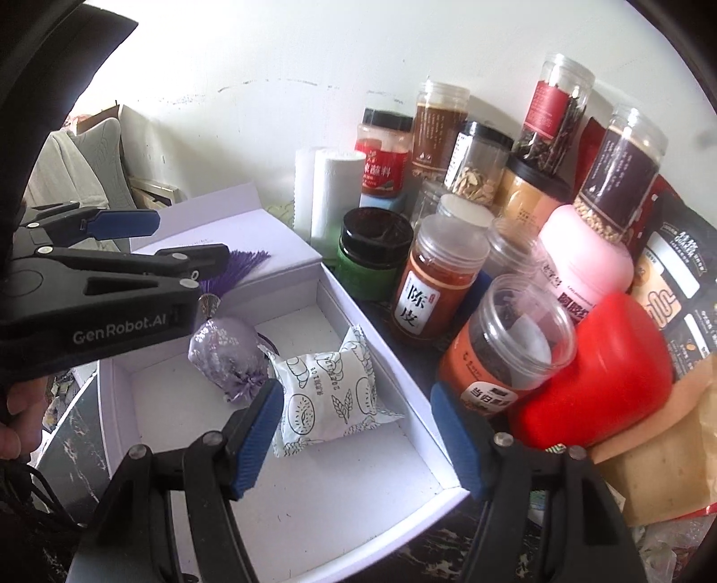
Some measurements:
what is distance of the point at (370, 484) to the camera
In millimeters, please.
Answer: Maybe 180 millimeters.
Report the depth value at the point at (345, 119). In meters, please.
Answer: Estimated at 0.338 meters.
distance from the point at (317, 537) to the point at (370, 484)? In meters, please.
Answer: Straight line: 0.059 meters.
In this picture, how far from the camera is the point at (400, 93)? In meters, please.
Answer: The point at (400, 93) sits about 0.279 meters away.
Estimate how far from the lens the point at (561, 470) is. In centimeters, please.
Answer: That's 5.6 centimeters.
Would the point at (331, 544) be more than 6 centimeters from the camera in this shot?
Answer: yes
